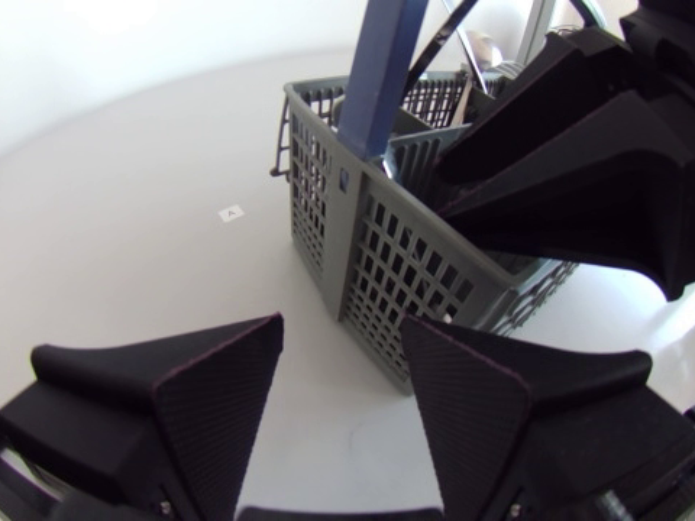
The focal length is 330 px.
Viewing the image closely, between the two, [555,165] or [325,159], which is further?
[325,159]

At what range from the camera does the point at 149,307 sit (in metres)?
0.188

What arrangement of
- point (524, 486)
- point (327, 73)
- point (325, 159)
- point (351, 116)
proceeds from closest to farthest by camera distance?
1. point (524, 486)
2. point (351, 116)
3. point (325, 159)
4. point (327, 73)

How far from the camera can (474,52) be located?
0.708 ft

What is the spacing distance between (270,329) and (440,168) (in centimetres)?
9.4

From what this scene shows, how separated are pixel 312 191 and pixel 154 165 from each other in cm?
22.6

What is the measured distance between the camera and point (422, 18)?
83mm

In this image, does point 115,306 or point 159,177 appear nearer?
point 115,306

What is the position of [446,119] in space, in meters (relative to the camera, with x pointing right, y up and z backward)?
(0.078, 0.108, -0.230)

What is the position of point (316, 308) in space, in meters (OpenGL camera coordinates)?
(-0.020, -0.031, -0.207)

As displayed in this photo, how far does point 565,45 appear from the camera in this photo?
8.6 cm

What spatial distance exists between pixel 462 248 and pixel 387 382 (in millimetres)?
112

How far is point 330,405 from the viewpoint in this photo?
16.7 cm

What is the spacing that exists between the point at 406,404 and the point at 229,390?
0.129 metres

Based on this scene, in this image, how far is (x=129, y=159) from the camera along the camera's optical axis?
28.8cm

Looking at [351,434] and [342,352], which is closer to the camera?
[351,434]

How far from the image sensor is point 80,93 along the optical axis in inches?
13.42

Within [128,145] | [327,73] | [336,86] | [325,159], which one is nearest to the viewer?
[325,159]

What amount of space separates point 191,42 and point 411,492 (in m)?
0.639

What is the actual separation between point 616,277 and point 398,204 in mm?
301

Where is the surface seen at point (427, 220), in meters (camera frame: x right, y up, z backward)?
(0.026, 0.013, -0.103)

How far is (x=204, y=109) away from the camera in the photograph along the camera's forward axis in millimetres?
373

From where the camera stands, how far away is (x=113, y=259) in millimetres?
207
